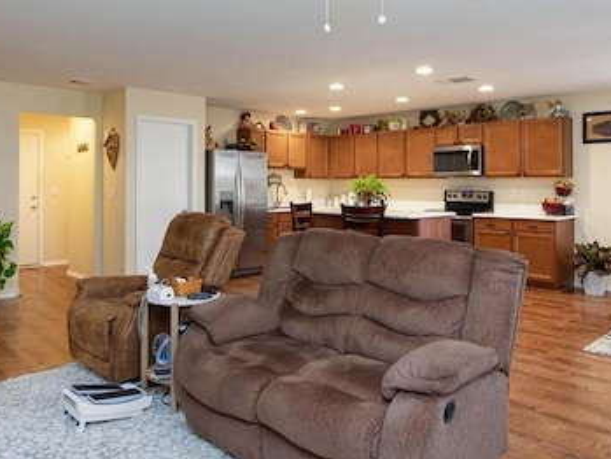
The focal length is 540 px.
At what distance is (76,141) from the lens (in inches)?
298

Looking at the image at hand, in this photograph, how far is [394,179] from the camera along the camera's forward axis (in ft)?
27.5

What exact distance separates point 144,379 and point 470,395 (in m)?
1.98

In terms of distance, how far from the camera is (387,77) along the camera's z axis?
5519mm

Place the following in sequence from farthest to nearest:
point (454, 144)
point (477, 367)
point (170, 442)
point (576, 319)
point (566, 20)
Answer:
point (454, 144)
point (576, 319)
point (566, 20)
point (170, 442)
point (477, 367)

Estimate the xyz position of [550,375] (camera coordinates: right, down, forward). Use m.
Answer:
(1.63, 0.96, 3.66)

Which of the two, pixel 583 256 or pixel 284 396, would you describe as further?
pixel 583 256

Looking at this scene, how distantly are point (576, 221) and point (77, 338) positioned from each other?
5739 mm

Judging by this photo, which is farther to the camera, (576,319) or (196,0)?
(576,319)

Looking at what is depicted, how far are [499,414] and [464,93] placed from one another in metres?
4.99

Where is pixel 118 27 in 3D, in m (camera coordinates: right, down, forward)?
(-1.33, -1.44, 3.71)

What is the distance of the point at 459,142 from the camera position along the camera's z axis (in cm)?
728

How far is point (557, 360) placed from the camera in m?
3.96

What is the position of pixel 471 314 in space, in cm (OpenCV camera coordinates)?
(74, 37, 240)

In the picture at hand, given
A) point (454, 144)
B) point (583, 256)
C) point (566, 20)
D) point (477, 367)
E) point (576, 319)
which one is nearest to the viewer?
point (477, 367)

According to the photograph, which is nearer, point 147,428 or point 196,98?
point 147,428

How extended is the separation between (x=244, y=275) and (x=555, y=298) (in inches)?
154

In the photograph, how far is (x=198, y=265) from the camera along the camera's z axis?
148 inches

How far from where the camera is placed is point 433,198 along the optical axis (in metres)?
8.01

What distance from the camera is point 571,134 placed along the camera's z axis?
650cm

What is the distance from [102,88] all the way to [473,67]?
13.8 ft

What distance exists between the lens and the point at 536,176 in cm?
667

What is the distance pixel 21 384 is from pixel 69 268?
457 centimetres
